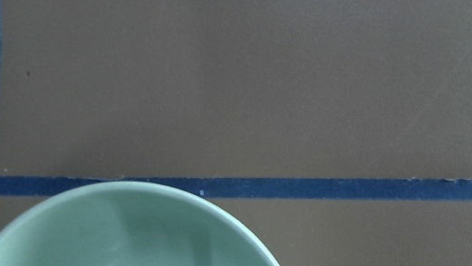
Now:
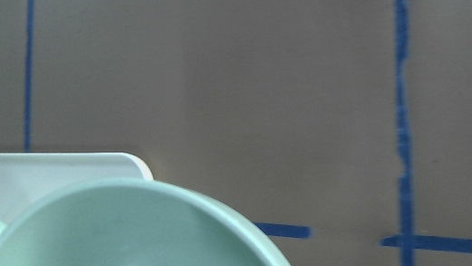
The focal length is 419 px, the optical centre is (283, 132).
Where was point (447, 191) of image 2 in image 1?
[39, 113]
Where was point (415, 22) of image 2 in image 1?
out of view
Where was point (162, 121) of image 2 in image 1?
out of view
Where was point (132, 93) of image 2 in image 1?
out of view
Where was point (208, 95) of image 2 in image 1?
out of view
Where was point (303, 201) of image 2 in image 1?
out of view
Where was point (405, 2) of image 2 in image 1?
out of view
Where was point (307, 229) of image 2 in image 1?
out of view
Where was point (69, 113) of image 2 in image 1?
out of view
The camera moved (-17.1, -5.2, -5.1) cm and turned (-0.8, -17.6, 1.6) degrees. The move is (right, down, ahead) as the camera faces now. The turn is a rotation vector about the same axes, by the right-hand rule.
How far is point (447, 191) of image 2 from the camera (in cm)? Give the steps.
Same point in image 1: (39, 113)
Lens distortion: small
Corrected for the turn = (39, 113) rotated by (0.8, 17.6, -1.6) degrees = (189, 114)
Disparity in x = 189 − 447 = -258 px
Pixels from centre = 189 − 283 = -94 px
Depth = (focal length × move right − pixels from centre × move ahead) ÷ disparity = (419 × (-17.1) − (-94) × (-5.1)) ÷ (-258) = (-7164.9 − 479.4) ÷ (-258) = -7644.3 ÷ (-258) = 29.6 cm
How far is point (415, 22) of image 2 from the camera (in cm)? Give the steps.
Same point in image 1: out of view, so can't triangulate
Depth by eye ≈ 31.0 cm
